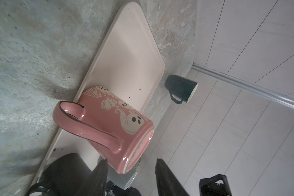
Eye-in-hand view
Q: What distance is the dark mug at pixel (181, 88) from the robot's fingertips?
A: 0.425 m
